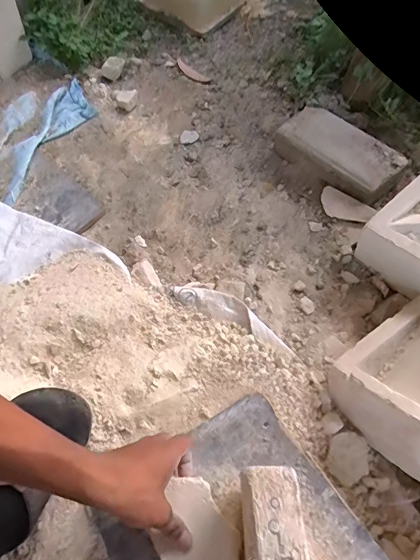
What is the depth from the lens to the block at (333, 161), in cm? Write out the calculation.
Opposite edges: (284, 122), (394, 186)
Physical size across the view ≈ 23.4 cm
Size in pixels = √((394 - 284)² + (186 - 122)²) = 127 px
Focal length ≈ 420 px
Distance = focal length × physical size / size in pixels = 420 × 23.4 / 127 = 77.4 cm
